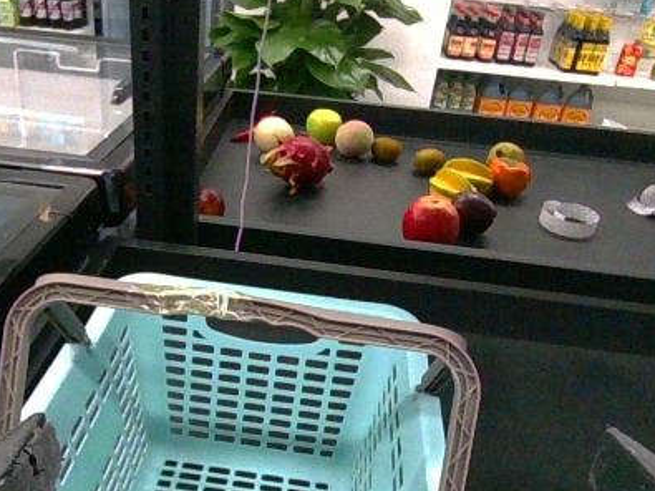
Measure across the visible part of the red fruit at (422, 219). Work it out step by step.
Actual size ~ 9.5 cm
Edge pixels: (403, 219), (460, 219)
Size in pixels = 460 - 403 = 57 px
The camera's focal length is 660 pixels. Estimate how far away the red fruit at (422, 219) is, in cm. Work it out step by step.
Depth = focal length * actual size / size in pixels = 660 * 9.5 / 57 = 110.0 cm
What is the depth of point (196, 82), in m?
0.87
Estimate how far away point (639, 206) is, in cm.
139.1
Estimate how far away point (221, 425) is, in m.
0.72
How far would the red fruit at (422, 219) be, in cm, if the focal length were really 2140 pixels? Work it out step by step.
Depth = focal length * actual size / size in pixels = 2140 * 9.5 / 57 = 356.7 cm
